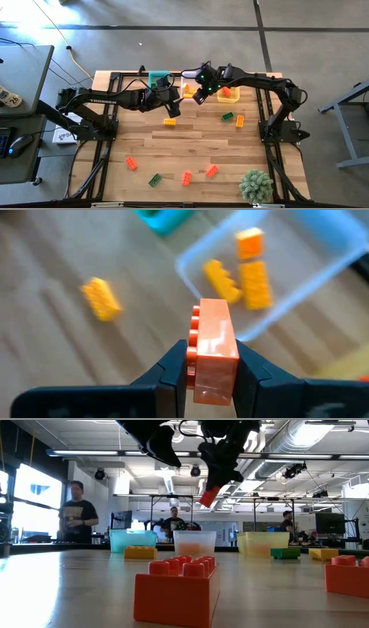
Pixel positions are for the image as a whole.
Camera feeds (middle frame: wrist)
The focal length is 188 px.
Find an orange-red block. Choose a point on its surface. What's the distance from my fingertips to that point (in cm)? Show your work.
Where the fingertips would meet: at (206, 346), depth ≈ 10.9 cm
Orange-red block: at (213, 334), depth ≈ 9.3 cm
Ahead = object depth − fingertip depth = 9.3 − 10.9 = -1.6 cm
Right of the fingertips ≈ 0.2 cm
Down from the fingertips ≈ -0.9 cm
Straight-line distance = √(ahead² + right² + down²) = √((-1.6)² + 0.2² + (-0.9)²) = 1.8 cm
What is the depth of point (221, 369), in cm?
8.1
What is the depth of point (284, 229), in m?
0.278
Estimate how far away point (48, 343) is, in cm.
32.1
